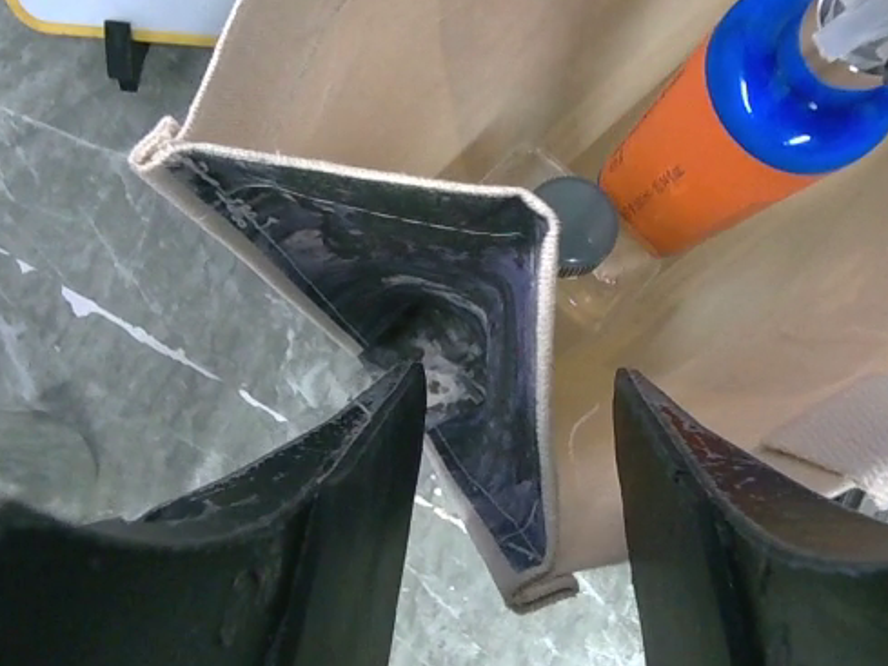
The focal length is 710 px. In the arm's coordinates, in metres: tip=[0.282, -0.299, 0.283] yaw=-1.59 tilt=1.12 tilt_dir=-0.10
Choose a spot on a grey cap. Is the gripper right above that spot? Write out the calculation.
Grey cap: pixel (589, 220)
Where the gripper would land: (530, 382)
Error right in the image ≈ 0.035 m
Error up in the image ≈ 0.069 m
Image right, in the arm's axes = (cos(yaw), sin(yaw)) = (cos(-1.59), sin(-1.59)) = (-0.019, -1.000)
Image up, in the arm's axes = (-sin(yaw), cos(yaw)) = (1.000, -0.019)
Move = error right × image right + error up × image up = 0.035 × (-0.019, -1.000) + 0.069 × (1.000, -0.019) = (0.068, -0.036) m
New position = tip + move = (0.282, -0.299) + (0.068, -0.036) = (0.350, -0.335) m
Distance to move = √(0.068² + (-0.036)²) = 0.077 m
Lined up (within 0.02 m)? 0.077 ≥ 0.02, so no
